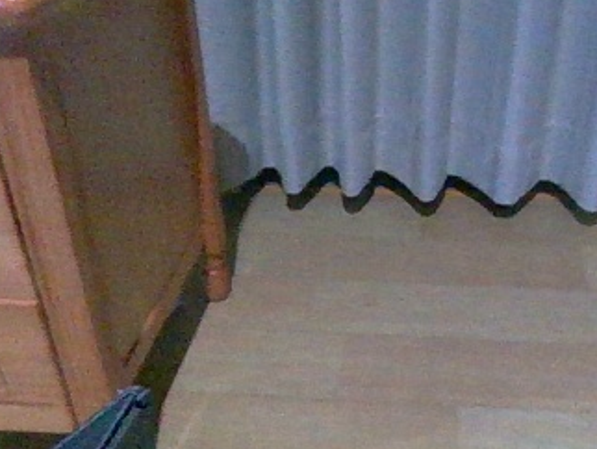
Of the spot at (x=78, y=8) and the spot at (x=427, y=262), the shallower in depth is the spot at (x=78, y=8).
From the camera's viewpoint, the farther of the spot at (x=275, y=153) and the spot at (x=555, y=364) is the spot at (x=275, y=153).
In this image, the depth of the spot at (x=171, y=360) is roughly 38 inches.
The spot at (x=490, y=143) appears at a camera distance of 46 inches.
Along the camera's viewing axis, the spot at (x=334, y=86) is 45 inches out.
